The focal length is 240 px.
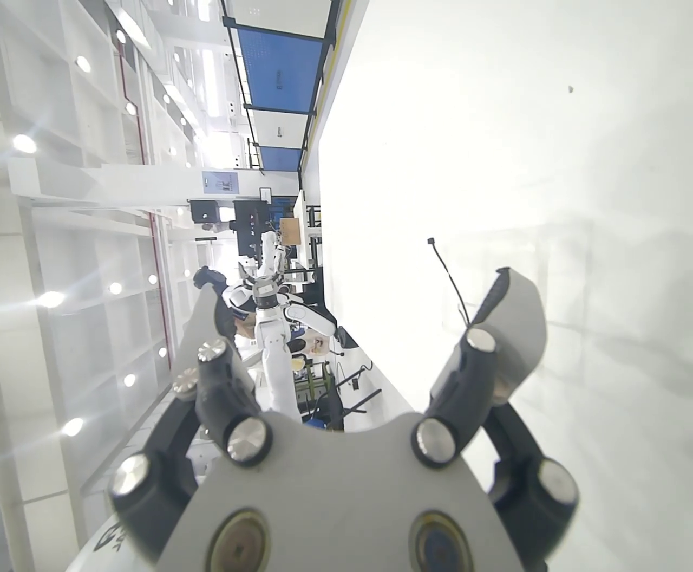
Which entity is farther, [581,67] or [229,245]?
[229,245]

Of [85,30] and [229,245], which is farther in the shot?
[229,245]

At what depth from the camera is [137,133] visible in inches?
145.53

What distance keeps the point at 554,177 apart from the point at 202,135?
6.078 metres

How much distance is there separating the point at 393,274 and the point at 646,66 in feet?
0.966

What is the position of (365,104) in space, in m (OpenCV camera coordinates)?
(0.002, -0.270, 0.398)

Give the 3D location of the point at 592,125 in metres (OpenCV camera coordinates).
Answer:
(0.111, -0.070, 0.118)

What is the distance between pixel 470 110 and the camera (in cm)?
19.1

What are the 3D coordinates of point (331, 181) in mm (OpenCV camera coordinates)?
(-93, -241, 667)

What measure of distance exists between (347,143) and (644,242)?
50.3 cm

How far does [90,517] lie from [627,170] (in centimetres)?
498.1

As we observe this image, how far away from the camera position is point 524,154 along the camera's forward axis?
5.98 inches

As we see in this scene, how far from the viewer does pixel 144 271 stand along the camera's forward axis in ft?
13.033

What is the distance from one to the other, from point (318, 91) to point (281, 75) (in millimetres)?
499

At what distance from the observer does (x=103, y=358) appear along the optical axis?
125.55 inches

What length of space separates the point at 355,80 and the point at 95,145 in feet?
14.998

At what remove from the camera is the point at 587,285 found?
0.124 metres

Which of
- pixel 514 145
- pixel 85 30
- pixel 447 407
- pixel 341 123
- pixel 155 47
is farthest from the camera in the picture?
pixel 155 47

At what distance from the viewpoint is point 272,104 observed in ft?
10.618

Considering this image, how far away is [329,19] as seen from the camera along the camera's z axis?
226.8 cm

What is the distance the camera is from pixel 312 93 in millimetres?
3081

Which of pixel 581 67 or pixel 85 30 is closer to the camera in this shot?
pixel 581 67

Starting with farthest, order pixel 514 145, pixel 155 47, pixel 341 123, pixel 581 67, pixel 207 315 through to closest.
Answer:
pixel 155 47 → pixel 341 123 → pixel 514 145 → pixel 581 67 → pixel 207 315
